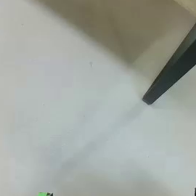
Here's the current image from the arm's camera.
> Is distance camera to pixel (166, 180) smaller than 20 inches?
Yes.
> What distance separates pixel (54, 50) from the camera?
Approximately 275 millimetres.
